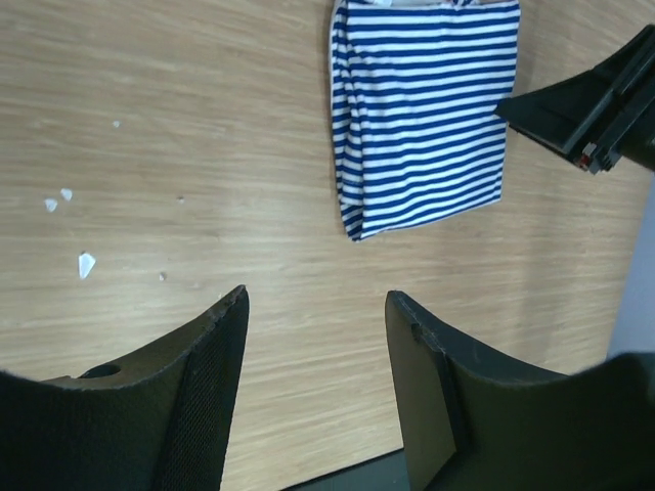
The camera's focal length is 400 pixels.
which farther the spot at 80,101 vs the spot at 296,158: spot at 296,158
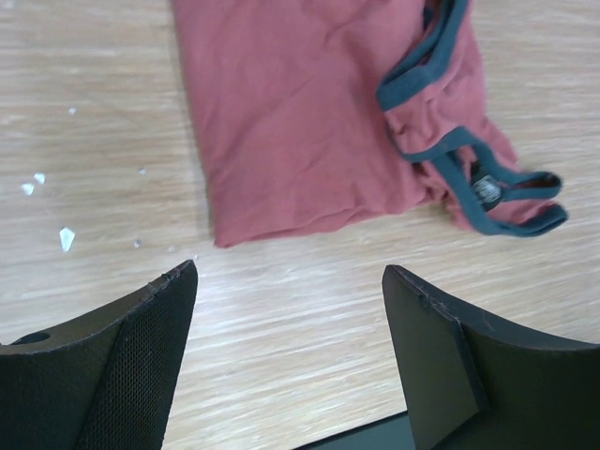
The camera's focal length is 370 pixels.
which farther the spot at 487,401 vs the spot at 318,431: spot at 318,431
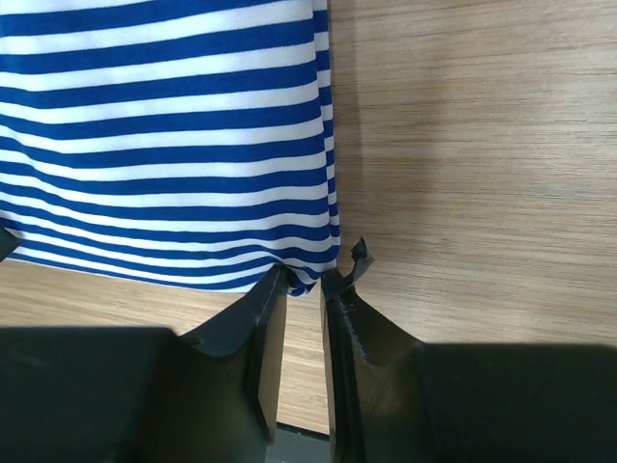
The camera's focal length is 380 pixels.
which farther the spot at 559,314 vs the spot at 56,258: spot at 56,258
